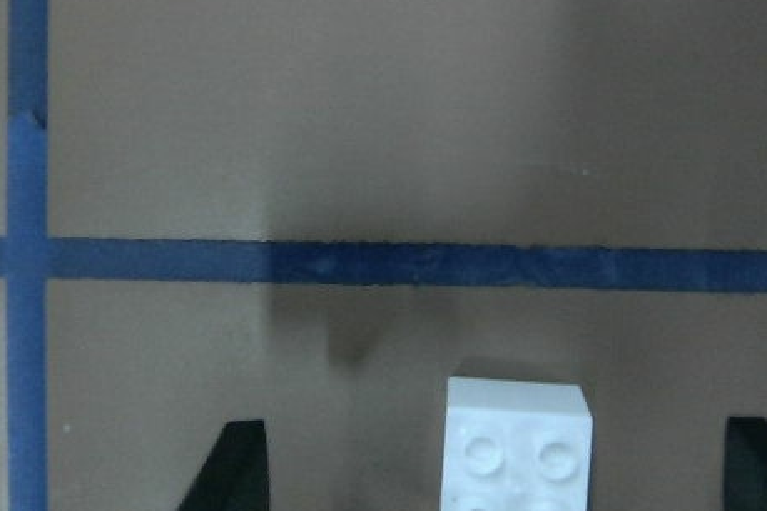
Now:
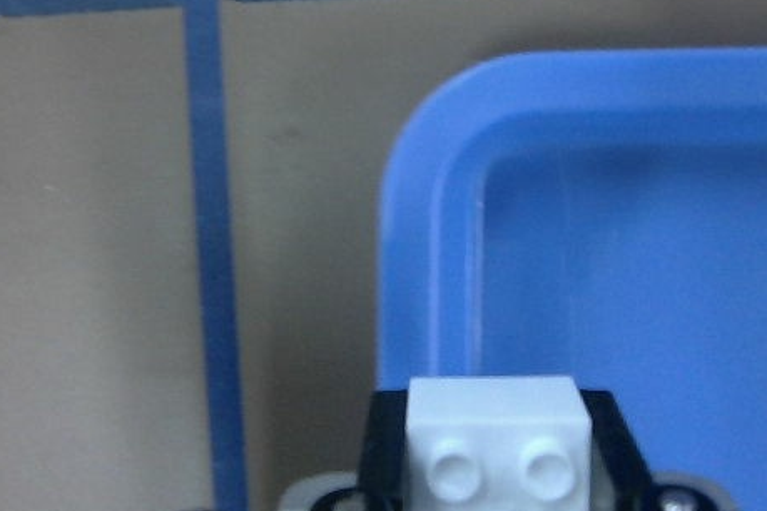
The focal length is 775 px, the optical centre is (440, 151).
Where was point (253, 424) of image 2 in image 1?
out of view
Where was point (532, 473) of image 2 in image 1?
moved
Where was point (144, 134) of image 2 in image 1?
out of view
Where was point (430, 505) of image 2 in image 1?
out of view
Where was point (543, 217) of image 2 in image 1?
out of view
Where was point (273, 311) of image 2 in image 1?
out of view
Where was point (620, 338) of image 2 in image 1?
out of view
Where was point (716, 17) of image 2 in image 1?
out of view
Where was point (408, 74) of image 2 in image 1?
out of view
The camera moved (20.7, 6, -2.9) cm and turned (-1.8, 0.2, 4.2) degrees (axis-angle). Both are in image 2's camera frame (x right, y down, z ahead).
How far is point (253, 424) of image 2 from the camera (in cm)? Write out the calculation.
Match in image 1: out of view, so can't triangulate
Depth: about 22.5 cm
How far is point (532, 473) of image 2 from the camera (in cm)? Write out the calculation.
Match in image 1: it moved, so can't triangulate
Depth: about 13.7 cm
